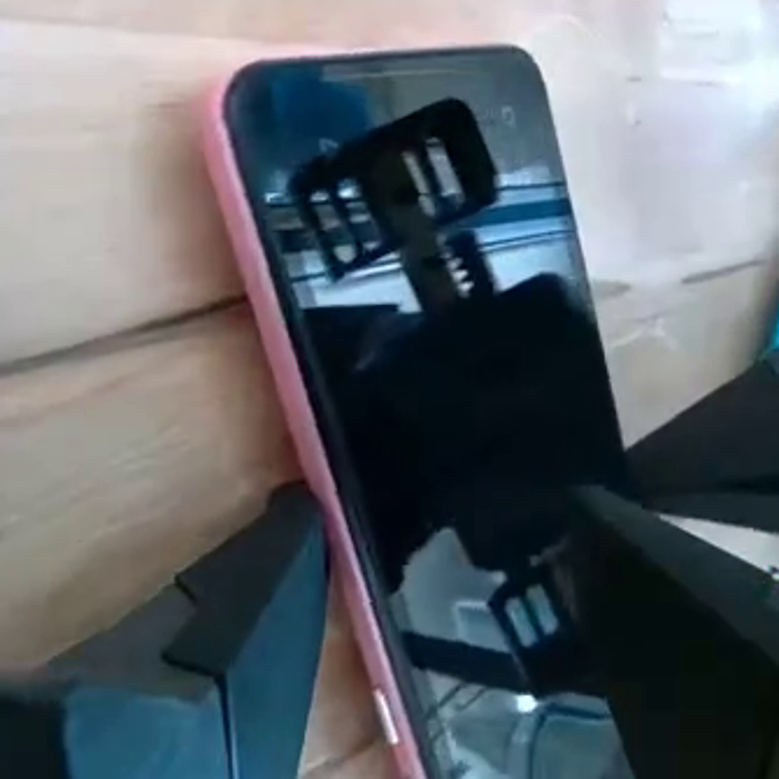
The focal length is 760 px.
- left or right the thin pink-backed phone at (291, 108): left
